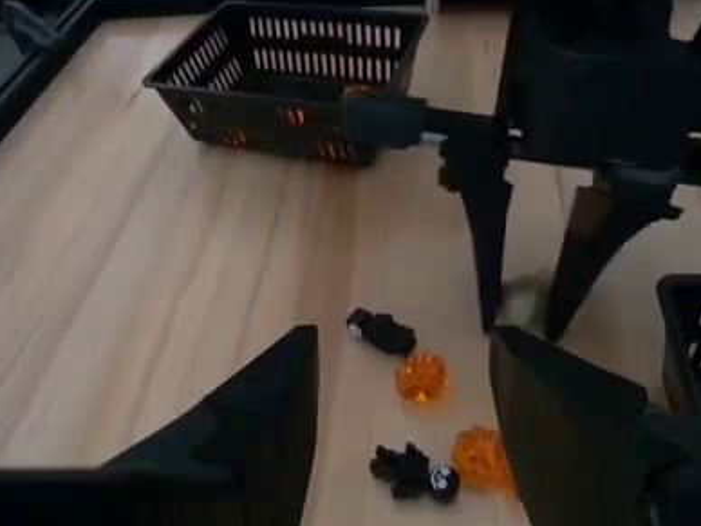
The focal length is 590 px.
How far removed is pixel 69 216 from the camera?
0.365 meters

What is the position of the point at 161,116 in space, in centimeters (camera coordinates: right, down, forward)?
(-13.8, -10.8, 43.0)

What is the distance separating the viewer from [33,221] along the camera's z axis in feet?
1.201

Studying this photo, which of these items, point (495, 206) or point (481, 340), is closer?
point (495, 206)

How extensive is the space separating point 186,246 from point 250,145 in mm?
86

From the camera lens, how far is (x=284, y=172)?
1.217 ft

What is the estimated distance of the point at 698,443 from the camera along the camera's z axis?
6.3 centimetres

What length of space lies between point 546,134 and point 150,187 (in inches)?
10.52

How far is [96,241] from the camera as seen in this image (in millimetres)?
347

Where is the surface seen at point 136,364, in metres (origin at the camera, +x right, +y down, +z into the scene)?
(-0.103, 0.049, 0.285)

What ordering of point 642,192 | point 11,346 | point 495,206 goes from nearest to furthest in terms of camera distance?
point 642,192
point 495,206
point 11,346

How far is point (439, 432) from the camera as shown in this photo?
9.64 inches

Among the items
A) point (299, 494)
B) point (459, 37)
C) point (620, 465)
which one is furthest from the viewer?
point (459, 37)

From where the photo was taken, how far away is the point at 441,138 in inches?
9.13

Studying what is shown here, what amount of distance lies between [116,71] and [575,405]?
0.496 m

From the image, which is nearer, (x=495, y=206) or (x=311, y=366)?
(x=311, y=366)

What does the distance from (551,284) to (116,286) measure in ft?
0.740

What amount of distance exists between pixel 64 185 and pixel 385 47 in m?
0.235

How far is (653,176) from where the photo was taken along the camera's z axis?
212 millimetres

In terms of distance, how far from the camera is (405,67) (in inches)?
14.28

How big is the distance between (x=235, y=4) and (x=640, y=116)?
0.333 meters

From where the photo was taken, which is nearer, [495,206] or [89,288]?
[495,206]

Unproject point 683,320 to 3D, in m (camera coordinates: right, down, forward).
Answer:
(0.131, 0.023, 0.226)
